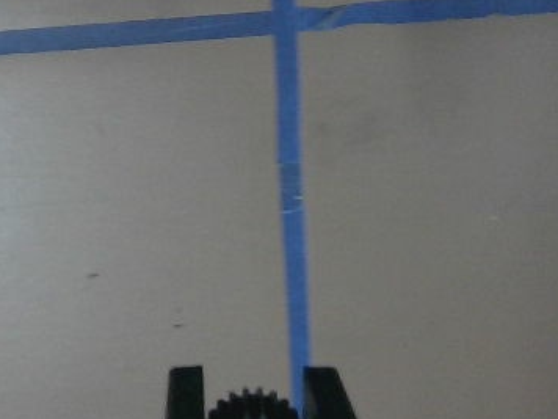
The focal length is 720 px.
<question>Distance from camera to the spot at x=442, y=397 minus distance to the spot at x=533, y=131: what is it? Use a full sentence.</question>
<answer>The distance from the camera to the spot at x=442, y=397 exceeds that to the spot at x=533, y=131 by 0.052 meters.</answer>
<question>how far is it the spot at x=196, y=344 to the spot at x=533, y=131
Use a full sentence.</question>
<answer>Measured in 3D, the distance from the spot at x=196, y=344 to the spot at x=533, y=131 is 0.182 meters.</answer>
<question>Along the viewing direction, how far away is the spot at x=530, y=38? Use a full sentence.</question>
<answer>The distance between the lens and the spot at x=530, y=38 is 0.312 meters.</answer>
<question>Now find how far the spot at x=90, y=250 is from the spot at x=198, y=258. Use a full sentence.</question>
<answer>The segment joining the spot at x=198, y=258 and the spot at x=90, y=250 has a length of 0.050 meters.</answer>
<question>If you stretched a string from the spot at x=442, y=397 straight to the spot at x=173, y=36, how long would it be? Use a full sentence.</question>
<answer>Going straight from the spot at x=442, y=397 to the spot at x=173, y=36 covers 0.224 meters.</answer>
